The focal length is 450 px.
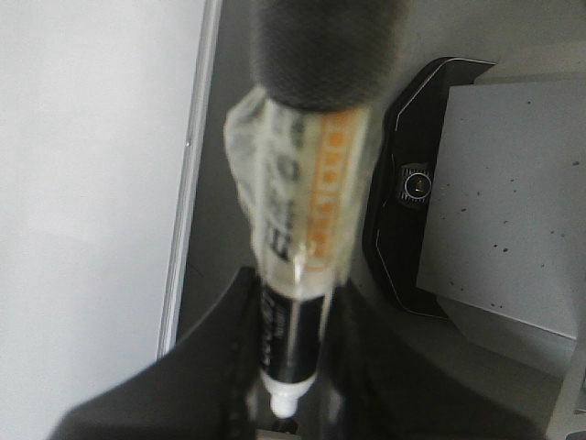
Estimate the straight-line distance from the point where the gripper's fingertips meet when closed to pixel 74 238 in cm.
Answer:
22.3

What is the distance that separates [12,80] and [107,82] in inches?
2.31

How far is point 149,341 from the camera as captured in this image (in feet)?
1.183

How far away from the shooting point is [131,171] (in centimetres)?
32.0

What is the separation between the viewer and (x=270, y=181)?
0.074m

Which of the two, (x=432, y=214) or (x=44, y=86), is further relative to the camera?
(x=432, y=214)

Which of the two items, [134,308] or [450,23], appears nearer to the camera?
[134,308]

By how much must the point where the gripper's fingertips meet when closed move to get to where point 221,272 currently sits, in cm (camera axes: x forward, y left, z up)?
(87.7, 15.9, -12.4)

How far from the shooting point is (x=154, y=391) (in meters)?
0.060

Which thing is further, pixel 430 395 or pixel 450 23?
pixel 450 23

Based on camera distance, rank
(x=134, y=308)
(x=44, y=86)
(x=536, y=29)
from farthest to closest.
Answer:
(x=536, y=29), (x=134, y=308), (x=44, y=86)

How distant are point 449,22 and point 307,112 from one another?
101.3 cm

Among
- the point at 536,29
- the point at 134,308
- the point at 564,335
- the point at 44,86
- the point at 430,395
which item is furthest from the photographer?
the point at 536,29

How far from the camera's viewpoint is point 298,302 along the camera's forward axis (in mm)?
86

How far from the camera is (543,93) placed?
1.892ft

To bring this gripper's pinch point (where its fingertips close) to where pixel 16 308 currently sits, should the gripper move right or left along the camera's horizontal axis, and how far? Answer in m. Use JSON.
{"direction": "left", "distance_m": 0.161}

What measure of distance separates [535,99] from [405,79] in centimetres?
40.4

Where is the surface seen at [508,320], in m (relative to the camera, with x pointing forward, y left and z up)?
(0.575, -0.272, -0.150)

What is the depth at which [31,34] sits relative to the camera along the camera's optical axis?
9.74 inches

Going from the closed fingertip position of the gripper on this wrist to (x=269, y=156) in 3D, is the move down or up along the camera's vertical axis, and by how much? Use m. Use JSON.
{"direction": "up", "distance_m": 0.040}

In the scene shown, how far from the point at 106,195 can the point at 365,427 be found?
11.25 inches

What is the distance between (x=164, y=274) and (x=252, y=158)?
12.24 inches

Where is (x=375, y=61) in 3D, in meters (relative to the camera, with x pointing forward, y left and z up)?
(0.059, -0.011, 0.018)

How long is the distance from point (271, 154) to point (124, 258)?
28.7 centimetres

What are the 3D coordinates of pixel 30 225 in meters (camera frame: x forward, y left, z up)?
(0.265, 0.153, -0.014)

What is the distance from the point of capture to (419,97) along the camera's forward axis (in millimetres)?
872

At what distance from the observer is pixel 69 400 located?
0.306m
